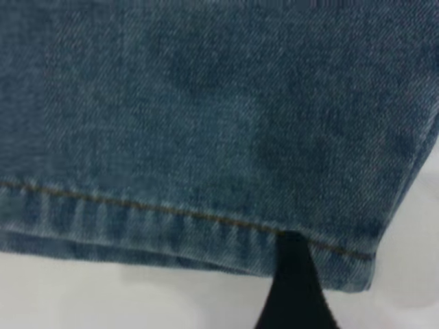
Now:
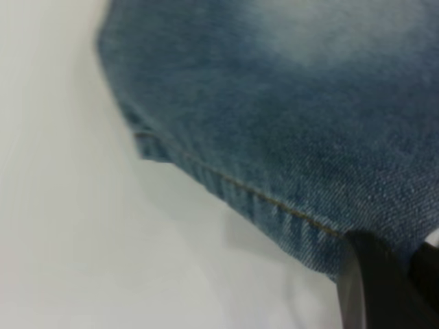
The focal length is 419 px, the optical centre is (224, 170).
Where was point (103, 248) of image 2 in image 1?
out of view
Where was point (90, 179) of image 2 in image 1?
out of view
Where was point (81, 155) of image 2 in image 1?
out of view
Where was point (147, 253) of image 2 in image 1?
out of view
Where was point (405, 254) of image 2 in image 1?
on the gripper
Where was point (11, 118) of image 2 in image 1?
out of view
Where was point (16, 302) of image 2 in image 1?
out of view
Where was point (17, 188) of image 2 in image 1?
out of view
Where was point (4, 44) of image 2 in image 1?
out of view
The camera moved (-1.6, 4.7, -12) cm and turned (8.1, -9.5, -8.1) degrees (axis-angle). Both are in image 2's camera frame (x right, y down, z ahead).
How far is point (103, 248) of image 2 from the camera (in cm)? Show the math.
Match in image 1: out of view, so can't triangulate
Depth by eye ≈ 31.1 cm
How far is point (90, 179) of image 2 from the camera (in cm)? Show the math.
Match in image 1: out of view, so can't triangulate
Depth by eye ≈ 30.3 cm
